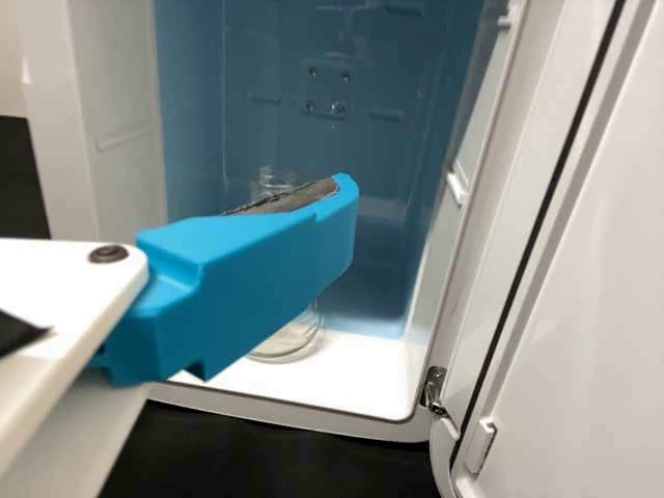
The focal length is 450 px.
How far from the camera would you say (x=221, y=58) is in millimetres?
405

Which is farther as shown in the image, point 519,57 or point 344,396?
point 344,396

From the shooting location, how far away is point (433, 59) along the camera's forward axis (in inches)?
15.39

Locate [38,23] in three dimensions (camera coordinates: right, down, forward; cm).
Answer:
(-14.2, -11.1, 22.3)

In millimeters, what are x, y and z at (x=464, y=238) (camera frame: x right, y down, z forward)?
(73, -6, 244)

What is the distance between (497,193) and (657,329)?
0.093 m

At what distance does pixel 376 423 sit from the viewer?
0.313 metres

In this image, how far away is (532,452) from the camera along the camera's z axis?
0.703 ft

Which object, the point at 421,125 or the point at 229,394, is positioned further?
the point at 421,125

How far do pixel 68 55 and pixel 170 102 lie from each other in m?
0.105

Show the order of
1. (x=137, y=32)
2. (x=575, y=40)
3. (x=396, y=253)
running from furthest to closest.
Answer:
1. (x=396, y=253)
2. (x=137, y=32)
3. (x=575, y=40)

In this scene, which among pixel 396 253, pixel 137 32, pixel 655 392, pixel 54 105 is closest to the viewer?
pixel 655 392

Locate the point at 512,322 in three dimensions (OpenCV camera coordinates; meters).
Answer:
(0.087, 0.034, 0.215)

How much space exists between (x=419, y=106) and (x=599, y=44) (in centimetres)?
24.8

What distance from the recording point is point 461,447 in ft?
0.846

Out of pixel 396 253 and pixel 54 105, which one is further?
pixel 396 253

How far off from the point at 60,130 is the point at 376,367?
260 millimetres

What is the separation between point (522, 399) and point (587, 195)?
4.01 inches

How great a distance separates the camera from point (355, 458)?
31.1 cm

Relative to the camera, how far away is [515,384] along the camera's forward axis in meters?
0.224

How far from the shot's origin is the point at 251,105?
1.392 feet

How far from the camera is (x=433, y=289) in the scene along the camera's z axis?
0.971 feet

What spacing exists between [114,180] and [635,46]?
268 mm
